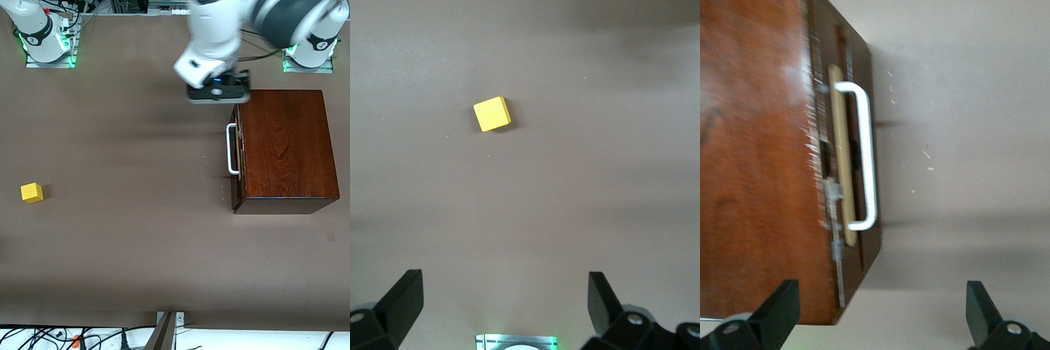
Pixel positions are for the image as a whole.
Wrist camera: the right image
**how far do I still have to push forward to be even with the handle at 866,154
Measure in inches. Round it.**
6 in

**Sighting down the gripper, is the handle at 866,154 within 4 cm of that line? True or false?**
false

